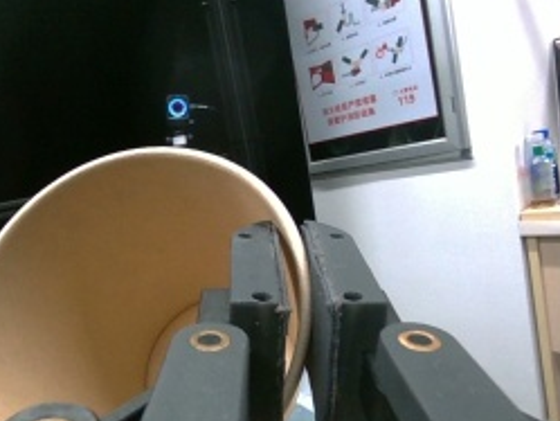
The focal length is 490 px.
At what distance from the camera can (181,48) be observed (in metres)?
1.52

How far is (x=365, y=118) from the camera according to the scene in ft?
5.33

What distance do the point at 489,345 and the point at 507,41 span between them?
2.919ft

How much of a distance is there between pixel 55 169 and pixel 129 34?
1.507 ft

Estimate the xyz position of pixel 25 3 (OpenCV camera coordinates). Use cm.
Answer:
(-64.2, -52.3, 120.9)

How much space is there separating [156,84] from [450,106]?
861mm

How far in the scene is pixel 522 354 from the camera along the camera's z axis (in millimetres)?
1480

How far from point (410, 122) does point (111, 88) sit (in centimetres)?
88.8

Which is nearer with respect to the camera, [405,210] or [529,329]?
[529,329]

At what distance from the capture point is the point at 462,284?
155.0 centimetres

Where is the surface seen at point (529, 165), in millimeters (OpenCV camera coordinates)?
(694, -124, 1416)

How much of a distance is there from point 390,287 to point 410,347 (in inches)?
67.30

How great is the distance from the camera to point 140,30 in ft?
4.70

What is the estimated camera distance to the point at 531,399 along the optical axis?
1492 millimetres

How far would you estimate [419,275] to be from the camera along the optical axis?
163.7cm

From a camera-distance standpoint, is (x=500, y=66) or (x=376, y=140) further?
(x=376, y=140)

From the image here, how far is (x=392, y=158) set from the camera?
5.210ft

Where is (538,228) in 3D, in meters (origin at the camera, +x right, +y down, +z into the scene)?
(0.699, 0.050, 1.372)

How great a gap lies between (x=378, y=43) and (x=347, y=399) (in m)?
1.58

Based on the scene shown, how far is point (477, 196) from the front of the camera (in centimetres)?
146.0

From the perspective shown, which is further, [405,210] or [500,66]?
[405,210]
